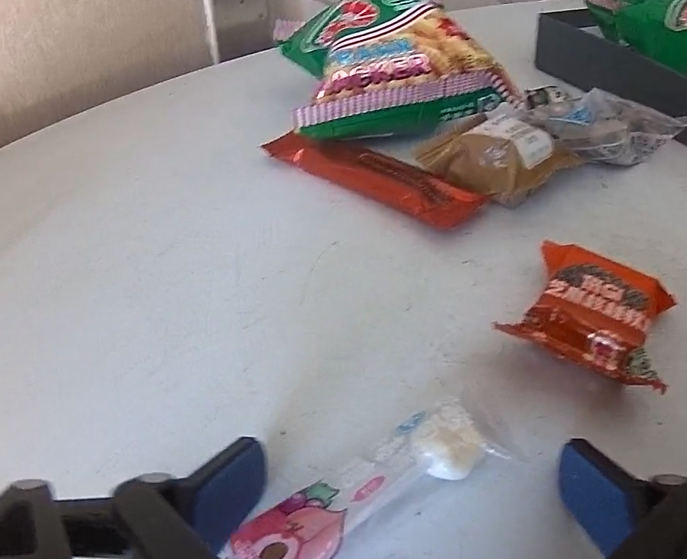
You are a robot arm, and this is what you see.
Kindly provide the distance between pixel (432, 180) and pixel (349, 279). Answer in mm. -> 62 mm
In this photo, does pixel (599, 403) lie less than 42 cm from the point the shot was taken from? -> yes
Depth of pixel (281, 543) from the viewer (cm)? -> 13.6 cm
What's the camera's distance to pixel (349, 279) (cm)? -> 22.4 cm
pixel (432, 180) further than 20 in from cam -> no
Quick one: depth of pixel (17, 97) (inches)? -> 16.3 in
